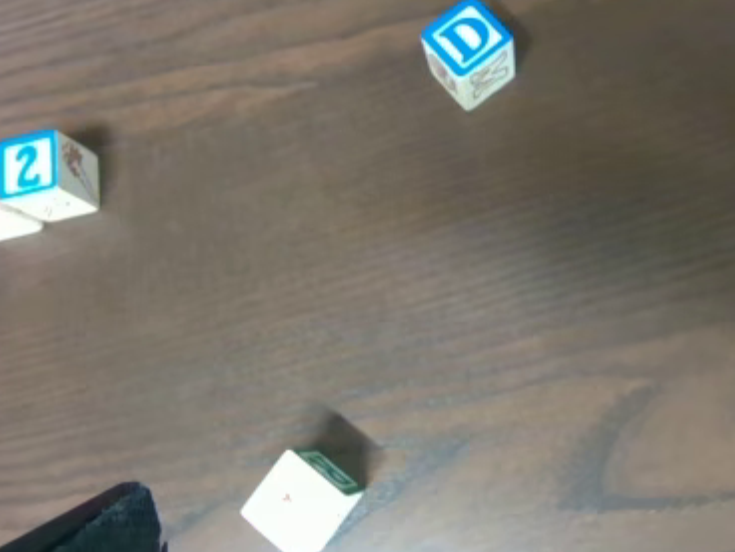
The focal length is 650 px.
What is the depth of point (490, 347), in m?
0.277
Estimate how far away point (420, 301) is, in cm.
28.5
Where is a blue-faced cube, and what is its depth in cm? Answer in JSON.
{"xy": [50, 171], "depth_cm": 28.5}
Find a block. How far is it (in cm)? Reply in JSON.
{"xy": [466, 41], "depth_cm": 27.6}
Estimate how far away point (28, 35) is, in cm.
34.1
